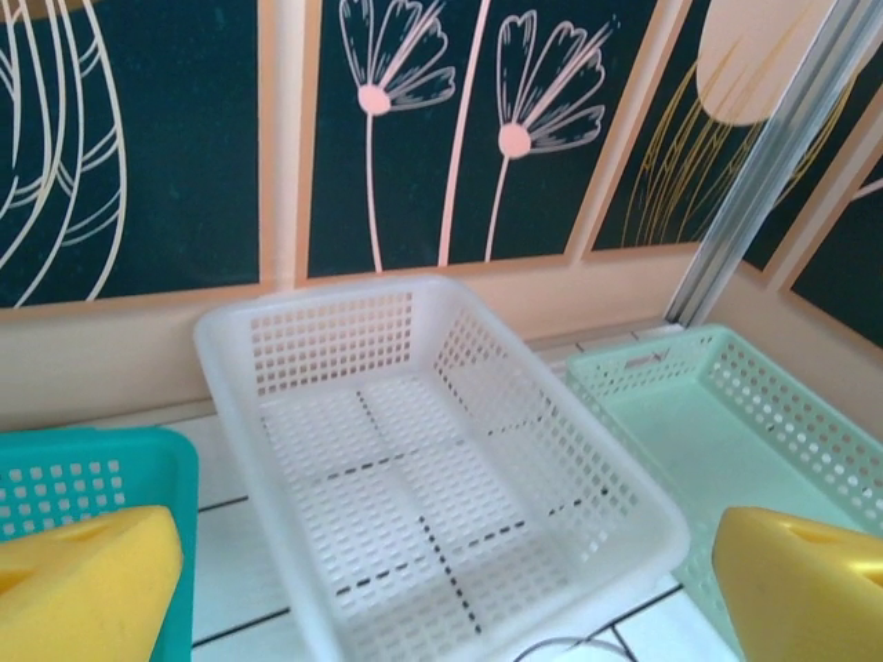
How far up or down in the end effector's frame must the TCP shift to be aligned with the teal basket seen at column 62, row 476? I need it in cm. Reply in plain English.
The TCP, moving up or down in the gripper's own frame to center on the teal basket seen at column 62, row 476, needs to go 15.9 centimeters down.
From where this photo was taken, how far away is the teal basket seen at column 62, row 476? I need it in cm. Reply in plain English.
The teal basket seen at column 62, row 476 sits about 33.9 centimeters away.
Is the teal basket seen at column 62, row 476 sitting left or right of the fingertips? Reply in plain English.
I'd say left.
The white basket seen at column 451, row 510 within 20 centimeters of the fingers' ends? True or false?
false
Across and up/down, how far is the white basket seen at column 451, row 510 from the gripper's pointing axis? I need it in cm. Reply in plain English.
Aligning the claw with the white basket seen at column 451, row 510 in the end effector's frame takes 0.8 centimeters to the right and 27.0 centimeters down.
